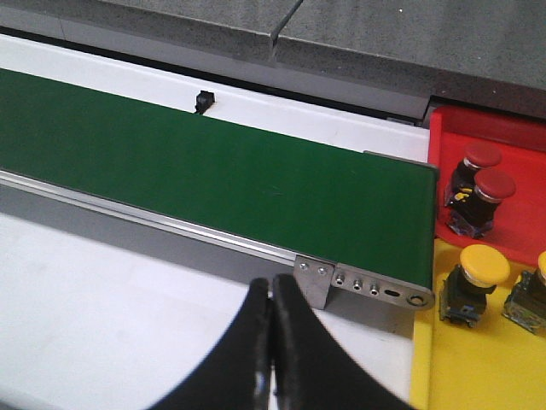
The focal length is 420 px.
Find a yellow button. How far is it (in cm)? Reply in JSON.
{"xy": [486, 265], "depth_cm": 33.6}
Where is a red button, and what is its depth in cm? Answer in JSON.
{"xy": [493, 183], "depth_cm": 40.7}
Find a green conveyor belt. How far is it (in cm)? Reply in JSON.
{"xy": [357, 209], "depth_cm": 38.5}
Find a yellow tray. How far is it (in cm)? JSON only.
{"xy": [486, 366], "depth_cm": 35.6}
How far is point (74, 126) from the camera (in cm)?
45.0
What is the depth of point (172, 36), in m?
0.617
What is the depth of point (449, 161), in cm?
54.5
